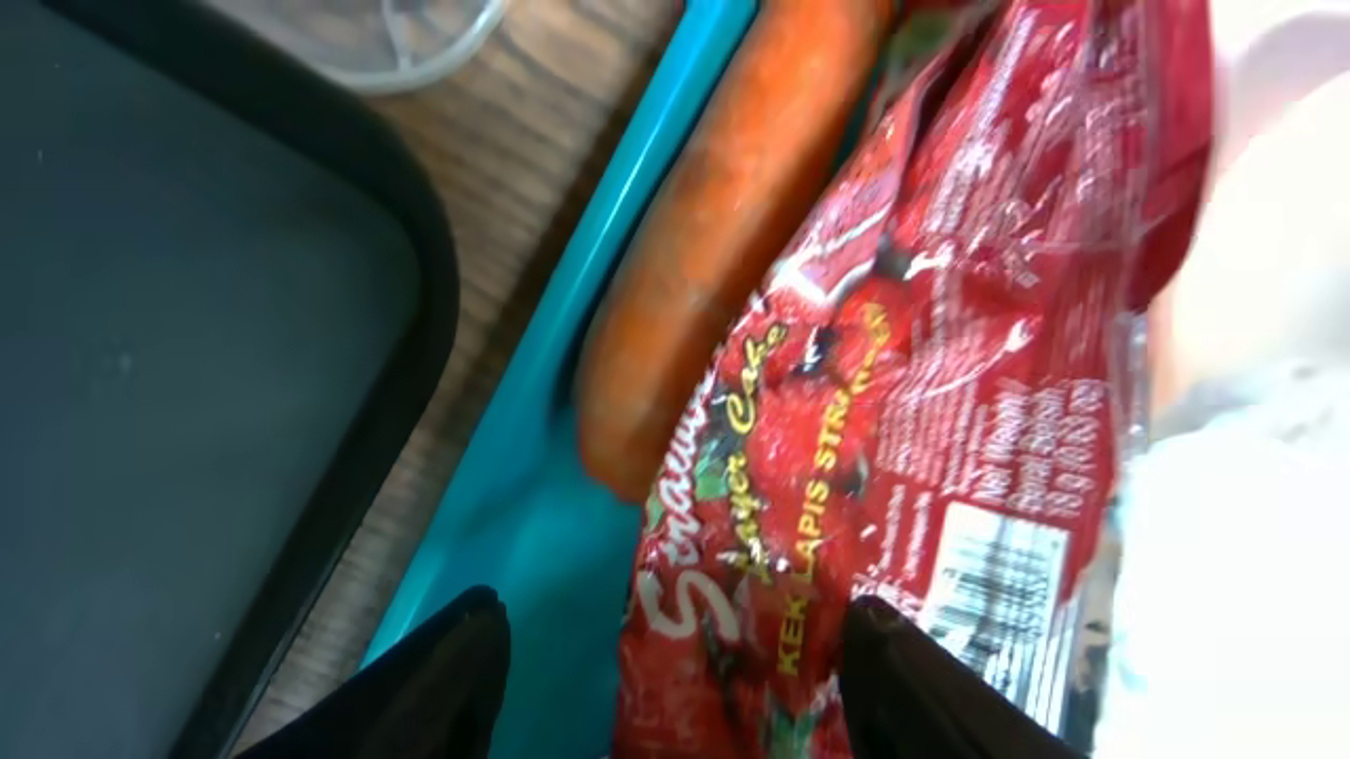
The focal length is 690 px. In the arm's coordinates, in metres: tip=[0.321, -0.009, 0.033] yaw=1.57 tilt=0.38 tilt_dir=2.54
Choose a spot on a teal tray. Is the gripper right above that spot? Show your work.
Teal tray: at (528, 526)
Where the gripper would land: (670, 623)
Offset right in the picture ≈ -0.019 m
Offset up in the picture ≈ 0.001 m
Picture right, in the arm's axes = (cos(yaw), sin(yaw)) = (cos(1.57), sin(1.57)) = (0.001, 1.000)
Picture up, in the arm's axes = (-sin(yaw), cos(yaw)) = (-1.000, 0.001)
Move = offset right × picture right + offset up × picture up = -0.019 × (0.001, 1.000) + 0.001 × (-1.000, 0.001) = (-0.001, -0.019) m
Target = tip + move = (0.321, -0.009) + (-0.001, -0.019) = (0.320, -0.028) m
Distance to move = √((-0.001)² + (-0.019)²) = 0.019 m
Lined up (within 0.02 m)? 0.019 < 0.02, so yes
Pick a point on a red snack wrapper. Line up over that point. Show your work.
Red snack wrapper: at (927, 380)
Where the gripper would land: (670, 623)
Offset right in the picture ≈ 0.041 m
Offset up in the picture ≈ 0.033 m
Picture right, in the arm's axes = (cos(yaw), sin(yaw)) = (cos(1.57), sin(1.57)) = (0.001, 1.000)
Picture up, in the arm's axes = (-sin(yaw), cos(yaw)) = (-1.000, 0.001)
Move = offset right × picture right + offset up × picture up = 0.041 × (0.001, 1.000) + 0.033 × (-1.000, 0.001) = (-0.033, 0.041) m
Target = tip + move = (0.321, -0.009) + (-0.033, 0.041) = (0.288, 0.032) m
Distance to move = √((-0.033)² + 0.041²) = 0.053 m
Lined up before moving (within 0.02 m)? 0.053 ≥ 0.02, so no
